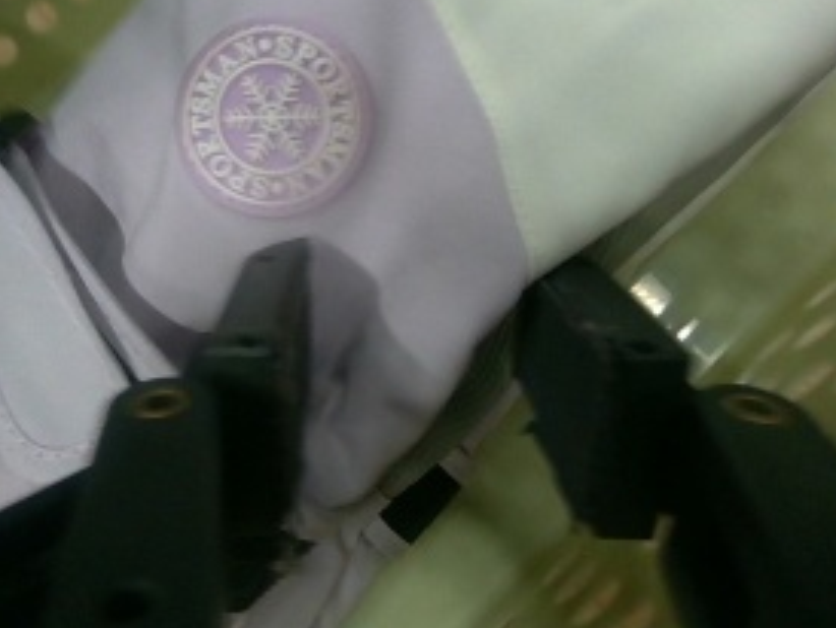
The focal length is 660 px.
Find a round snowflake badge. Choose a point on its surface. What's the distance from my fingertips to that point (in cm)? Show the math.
Where the fingertips would meet: at (401, 318), depth ≈ 11.2 cm
Round snowflake badge: at (273, 120), depth ≈ 9.1 cm
Forward = object depth - fingertip depth = 9.1 - 11.2 = -2.1 cm
Right of the fingertips ≈ -1.9 cm
Down from the fingertips ≈ -2.9 cm
Distance = √(forward² + right² + down²) = √((-2.1)² + (-1.9)² + (-2.9)²) = 4.1 cm
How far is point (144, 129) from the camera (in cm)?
9.6
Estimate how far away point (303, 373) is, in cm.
8.6
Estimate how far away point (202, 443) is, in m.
0.065
